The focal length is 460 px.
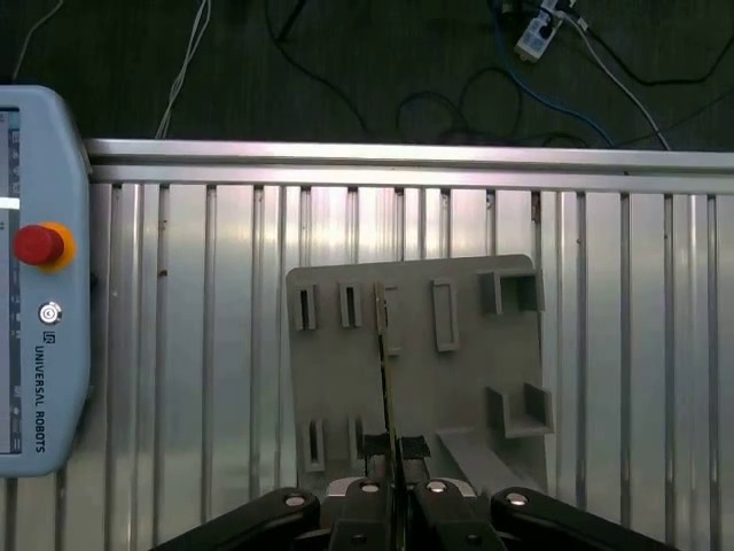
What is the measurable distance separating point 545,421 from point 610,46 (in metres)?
1.342

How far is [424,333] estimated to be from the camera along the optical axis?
377 mm

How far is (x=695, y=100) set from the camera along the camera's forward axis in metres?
1.293

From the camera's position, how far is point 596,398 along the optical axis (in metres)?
0.389

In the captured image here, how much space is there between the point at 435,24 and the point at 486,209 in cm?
108.8

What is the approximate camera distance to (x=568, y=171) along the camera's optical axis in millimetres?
399

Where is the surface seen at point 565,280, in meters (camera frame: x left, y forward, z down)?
(-0.174, 0.392, -0.001)

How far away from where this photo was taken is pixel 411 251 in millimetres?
386

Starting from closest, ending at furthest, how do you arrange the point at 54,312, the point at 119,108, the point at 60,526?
the point at 54,312 → the point at 60,526 → the point at 119,108

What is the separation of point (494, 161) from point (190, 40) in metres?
1.167

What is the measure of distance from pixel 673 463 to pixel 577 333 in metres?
0.140

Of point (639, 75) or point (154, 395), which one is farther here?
point (639, 75)

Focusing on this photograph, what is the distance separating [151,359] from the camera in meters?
0.377

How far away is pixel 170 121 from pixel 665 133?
1.387 m

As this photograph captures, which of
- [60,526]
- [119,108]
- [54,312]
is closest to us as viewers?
[54,312]

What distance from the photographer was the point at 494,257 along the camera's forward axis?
384 mm

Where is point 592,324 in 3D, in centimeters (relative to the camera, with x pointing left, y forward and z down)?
(-19.7, 39.1, 3.6)

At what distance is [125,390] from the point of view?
1.231 feet

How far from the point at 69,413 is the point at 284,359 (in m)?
0.164

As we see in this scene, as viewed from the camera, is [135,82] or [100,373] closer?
[100,373]

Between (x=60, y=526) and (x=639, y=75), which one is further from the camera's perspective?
(x=639, y=75)

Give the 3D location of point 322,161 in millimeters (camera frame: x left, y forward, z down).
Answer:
(36, 389, -104)

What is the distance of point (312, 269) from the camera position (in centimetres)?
37.6
